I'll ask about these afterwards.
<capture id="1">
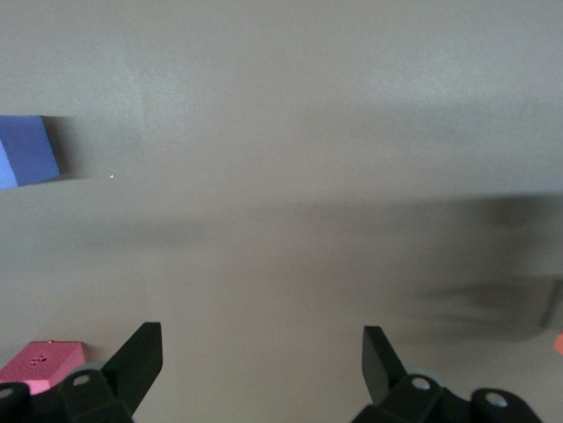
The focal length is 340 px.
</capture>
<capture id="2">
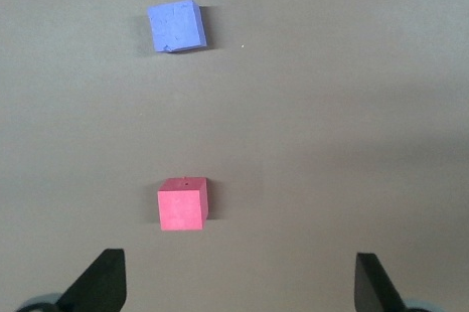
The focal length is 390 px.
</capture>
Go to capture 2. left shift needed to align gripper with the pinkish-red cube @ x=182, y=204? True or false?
True

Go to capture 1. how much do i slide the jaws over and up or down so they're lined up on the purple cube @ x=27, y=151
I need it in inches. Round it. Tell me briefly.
Move 9 in to the left and 4 in up to align with the purple cube @ x=27, y=151.

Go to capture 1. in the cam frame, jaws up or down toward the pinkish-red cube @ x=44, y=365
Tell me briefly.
Down, in the image.

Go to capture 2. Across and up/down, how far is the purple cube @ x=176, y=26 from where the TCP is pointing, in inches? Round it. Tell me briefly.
It needs 4 in to the left and 6 in up.

